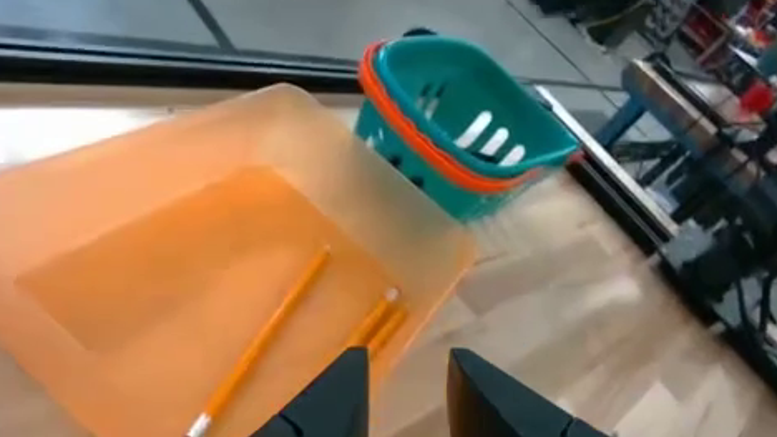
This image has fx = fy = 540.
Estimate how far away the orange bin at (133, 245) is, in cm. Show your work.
True span ≈ 26.0 cm
Opposite edges: (15, 358), (403, 179)
Span in the image = √((403 - 15)² + (358 - 179)²) = 427 px
Depth = focal length · true span / span in the image = 540 · 26.0 / 427 = 32.9 cm
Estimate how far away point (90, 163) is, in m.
0.270
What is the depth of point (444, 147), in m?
0.401
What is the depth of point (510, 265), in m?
0.515
